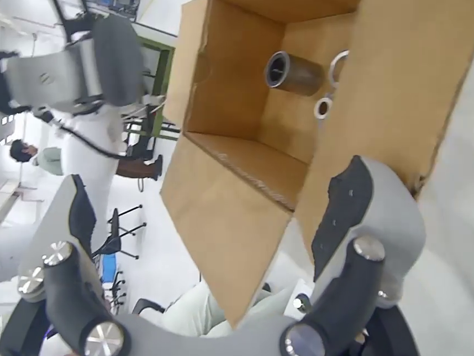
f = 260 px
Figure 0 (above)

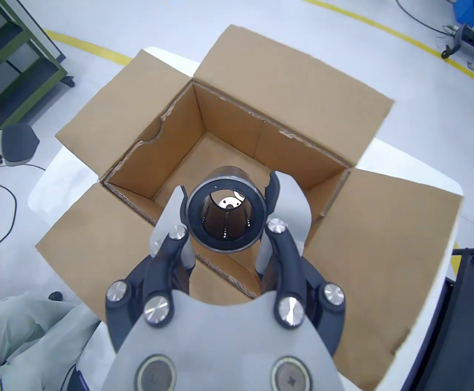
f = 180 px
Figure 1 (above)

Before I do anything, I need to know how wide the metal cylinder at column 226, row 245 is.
4.7 cm.

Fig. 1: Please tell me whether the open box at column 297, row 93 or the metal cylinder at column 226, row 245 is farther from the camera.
The open box.

